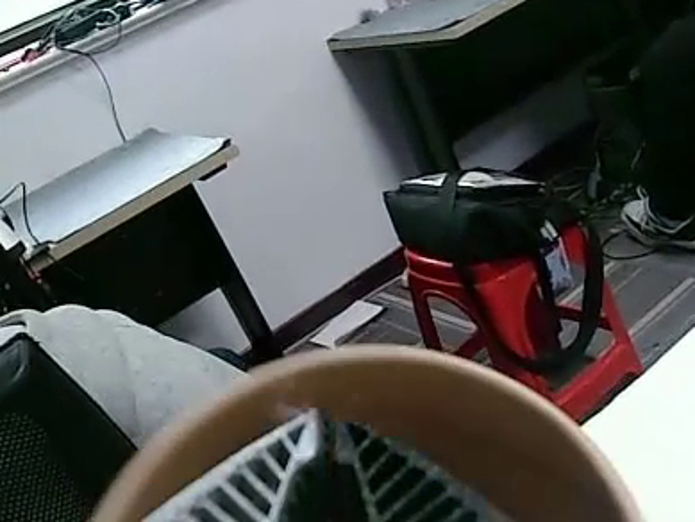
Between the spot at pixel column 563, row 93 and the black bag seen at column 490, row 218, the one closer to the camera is the black bag seen at column 490, row 218.
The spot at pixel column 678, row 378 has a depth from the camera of 1.6 feet.
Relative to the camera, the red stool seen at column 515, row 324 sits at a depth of 4.6 feet.
